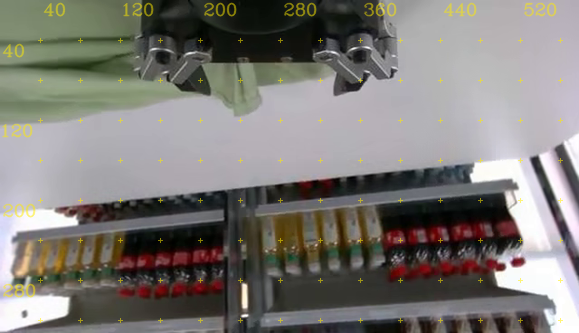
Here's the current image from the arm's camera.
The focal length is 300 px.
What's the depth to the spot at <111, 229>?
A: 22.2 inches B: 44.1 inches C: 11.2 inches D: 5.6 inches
B: 44.1 inches
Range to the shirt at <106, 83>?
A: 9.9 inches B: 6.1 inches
A: 9.9 inches
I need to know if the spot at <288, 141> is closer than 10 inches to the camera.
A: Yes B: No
B: No
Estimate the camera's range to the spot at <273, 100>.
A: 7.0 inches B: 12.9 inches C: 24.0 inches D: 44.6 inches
B: 12.9 inches
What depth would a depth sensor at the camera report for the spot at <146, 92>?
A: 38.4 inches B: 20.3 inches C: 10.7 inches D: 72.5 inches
C: 10.7 inches
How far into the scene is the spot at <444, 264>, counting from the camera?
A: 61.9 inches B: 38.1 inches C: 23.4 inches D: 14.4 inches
B: 38.1 inches
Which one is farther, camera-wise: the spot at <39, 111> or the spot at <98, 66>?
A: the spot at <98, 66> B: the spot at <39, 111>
B: the spot at <39, 111>
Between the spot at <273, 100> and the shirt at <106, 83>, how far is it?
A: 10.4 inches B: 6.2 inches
B: 6.2 inches
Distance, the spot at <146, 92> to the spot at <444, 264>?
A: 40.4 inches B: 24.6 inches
A: 40.4 inches
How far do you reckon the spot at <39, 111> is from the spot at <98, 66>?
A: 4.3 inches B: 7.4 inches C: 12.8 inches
A: 4.3 inches
